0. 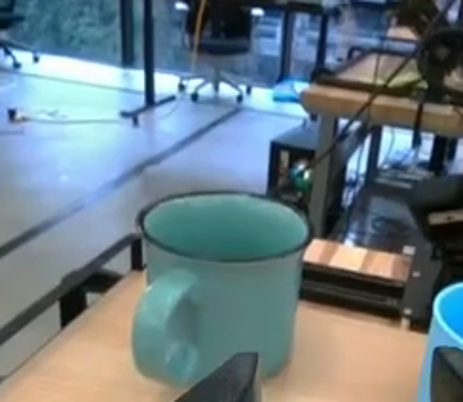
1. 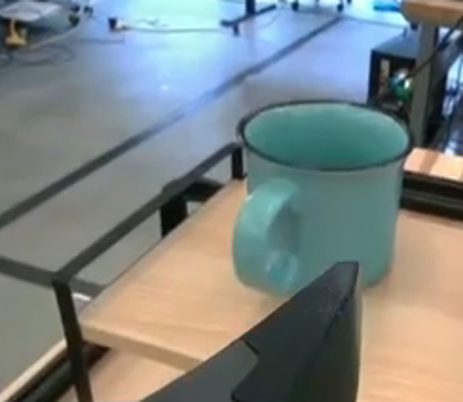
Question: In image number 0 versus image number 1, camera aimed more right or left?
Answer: Right.

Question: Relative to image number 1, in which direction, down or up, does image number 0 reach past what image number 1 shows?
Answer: Up.

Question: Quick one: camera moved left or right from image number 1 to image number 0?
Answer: Right.

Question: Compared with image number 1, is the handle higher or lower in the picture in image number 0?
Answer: Lower.

